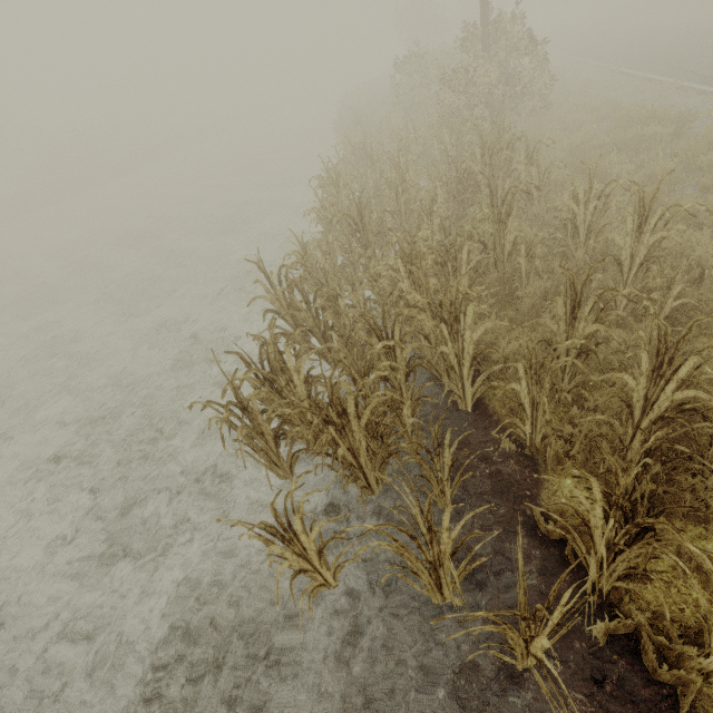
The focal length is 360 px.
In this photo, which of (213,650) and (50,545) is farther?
(50,545)

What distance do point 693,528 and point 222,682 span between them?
169 inches

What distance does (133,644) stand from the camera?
3561mm

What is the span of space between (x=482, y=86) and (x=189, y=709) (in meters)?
14.7

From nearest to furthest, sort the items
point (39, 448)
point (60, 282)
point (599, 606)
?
point (599, 606)
point (39, 448)
point (60, 282)

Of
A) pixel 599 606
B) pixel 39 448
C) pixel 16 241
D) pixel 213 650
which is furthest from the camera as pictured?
pixel 16 241

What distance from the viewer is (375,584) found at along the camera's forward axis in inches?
133

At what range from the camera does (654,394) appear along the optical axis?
2.90 metres

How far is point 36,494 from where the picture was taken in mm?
5496

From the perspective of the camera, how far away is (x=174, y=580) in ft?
12.9

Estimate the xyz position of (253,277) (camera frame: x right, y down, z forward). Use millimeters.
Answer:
(-2834, -2160, 9805)

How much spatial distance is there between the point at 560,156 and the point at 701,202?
433 centimetres

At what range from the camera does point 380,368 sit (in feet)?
12.0

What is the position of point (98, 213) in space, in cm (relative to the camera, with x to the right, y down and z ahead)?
(-1874, -1040, 2591)

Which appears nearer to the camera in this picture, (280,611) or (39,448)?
(280,611)

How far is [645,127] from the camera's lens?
28.2ft

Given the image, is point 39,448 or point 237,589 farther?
point 39,448

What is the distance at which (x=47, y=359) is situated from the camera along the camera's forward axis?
9023 millimetres

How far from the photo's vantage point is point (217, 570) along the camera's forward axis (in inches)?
153
